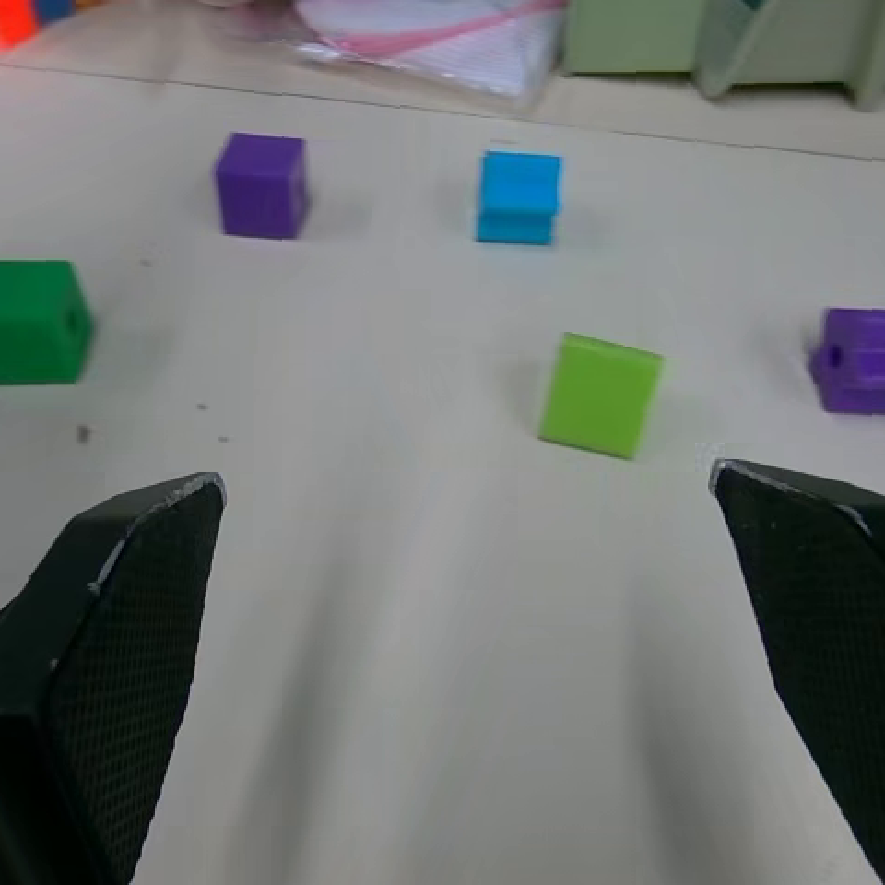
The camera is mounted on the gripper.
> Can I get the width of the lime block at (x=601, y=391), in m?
~0.028 m
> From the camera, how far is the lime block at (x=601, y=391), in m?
~0.205 m
